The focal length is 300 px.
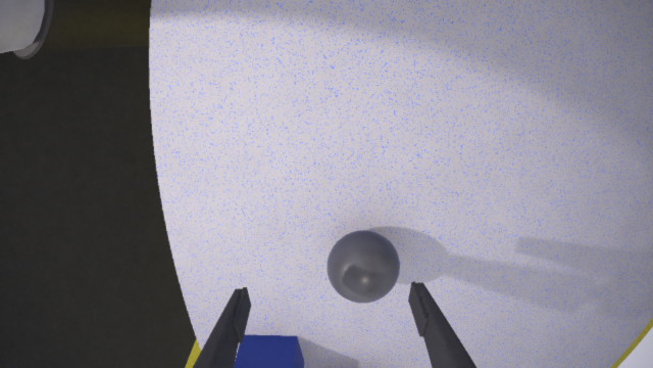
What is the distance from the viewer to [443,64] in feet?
0.62

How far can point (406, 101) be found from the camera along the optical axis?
20.0cm

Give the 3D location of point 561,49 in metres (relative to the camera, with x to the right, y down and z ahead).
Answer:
(0.190, -0.108, 0.173)

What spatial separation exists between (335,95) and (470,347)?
0.35 meters

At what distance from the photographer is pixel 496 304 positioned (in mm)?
286

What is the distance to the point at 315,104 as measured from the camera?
20.3cm

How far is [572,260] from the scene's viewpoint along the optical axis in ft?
0.86

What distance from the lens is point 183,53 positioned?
0.615 ft

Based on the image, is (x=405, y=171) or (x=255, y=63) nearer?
(x=255, y=63)

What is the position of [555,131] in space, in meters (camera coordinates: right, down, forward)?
(0.196, -0.045, 0.202)

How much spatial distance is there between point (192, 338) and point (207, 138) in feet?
3.79

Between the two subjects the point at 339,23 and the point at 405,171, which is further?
the point at 405,171

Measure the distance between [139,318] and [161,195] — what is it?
0.68m

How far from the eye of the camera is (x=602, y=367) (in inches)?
16.56

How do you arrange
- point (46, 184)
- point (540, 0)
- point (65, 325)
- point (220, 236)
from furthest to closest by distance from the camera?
point (65, 325) → point (46, 184) → point (220, 236) → point (540, 0)

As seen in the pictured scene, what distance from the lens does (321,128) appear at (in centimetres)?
21.0

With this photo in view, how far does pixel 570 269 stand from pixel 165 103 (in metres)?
0.45
